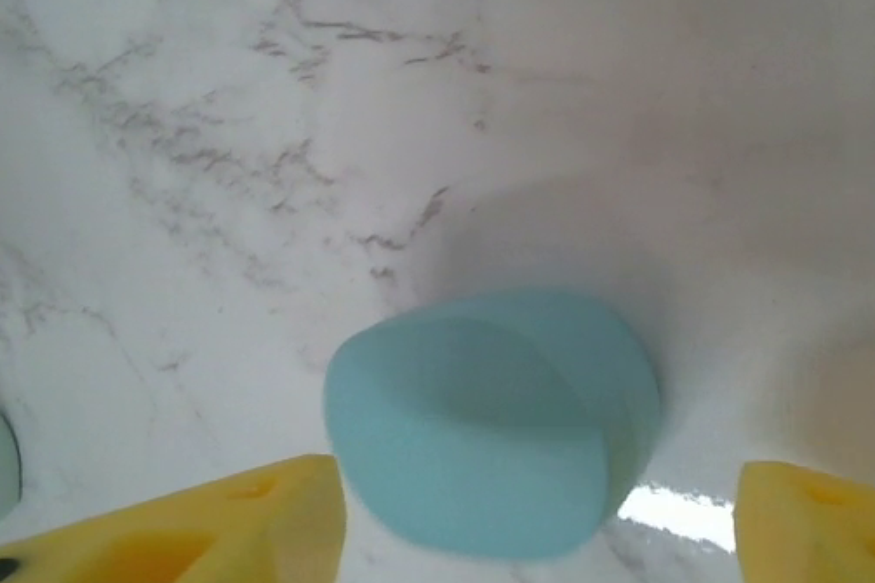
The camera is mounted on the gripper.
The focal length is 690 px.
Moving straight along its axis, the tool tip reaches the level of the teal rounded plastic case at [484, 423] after 8 mm.
